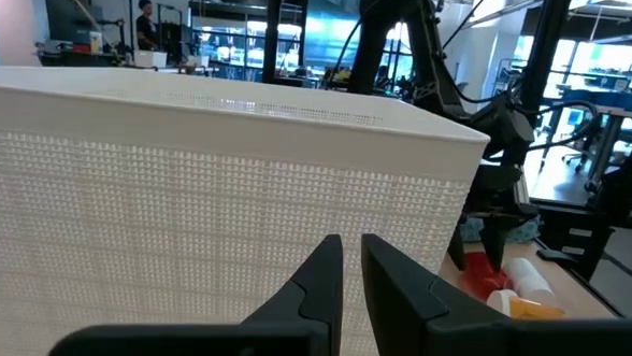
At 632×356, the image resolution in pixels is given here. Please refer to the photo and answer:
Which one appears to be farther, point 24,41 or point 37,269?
point 24,41

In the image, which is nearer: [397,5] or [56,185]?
[56,185]

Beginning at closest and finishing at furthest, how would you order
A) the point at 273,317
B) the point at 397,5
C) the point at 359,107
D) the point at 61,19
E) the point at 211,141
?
1. the point at 273,317
2. the point at 211,141
3. the point at 359,107
4. the point at 397,5
5. the point at 61,19

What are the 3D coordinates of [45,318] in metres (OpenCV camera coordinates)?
(-0.166, 0.086, 0.210)

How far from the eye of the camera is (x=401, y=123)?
34.2cm

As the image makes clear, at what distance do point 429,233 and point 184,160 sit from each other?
0.406 ft

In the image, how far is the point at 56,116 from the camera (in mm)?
161

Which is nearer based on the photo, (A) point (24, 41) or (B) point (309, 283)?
(B) point (309, 283)

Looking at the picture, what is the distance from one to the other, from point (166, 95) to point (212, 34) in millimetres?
4733

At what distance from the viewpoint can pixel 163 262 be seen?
0.616 feet

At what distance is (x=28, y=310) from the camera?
20.8 cm

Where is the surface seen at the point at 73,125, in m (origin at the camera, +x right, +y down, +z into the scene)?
(-0.113, -0.025, 0.162)

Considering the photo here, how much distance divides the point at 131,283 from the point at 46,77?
0.247 meters

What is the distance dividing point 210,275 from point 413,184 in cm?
11.8

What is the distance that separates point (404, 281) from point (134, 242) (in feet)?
0.526

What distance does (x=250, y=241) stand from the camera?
0.179 metres

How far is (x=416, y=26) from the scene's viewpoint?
56.8 cm

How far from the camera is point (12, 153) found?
0.555 ft

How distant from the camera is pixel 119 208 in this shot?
176 millimetres

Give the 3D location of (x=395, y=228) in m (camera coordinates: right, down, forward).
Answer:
(0.039, 0.025, 0.171)

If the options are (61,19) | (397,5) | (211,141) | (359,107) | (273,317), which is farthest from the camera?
(61,19)

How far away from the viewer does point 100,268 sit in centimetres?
19.2

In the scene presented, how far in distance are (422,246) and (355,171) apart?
53mm
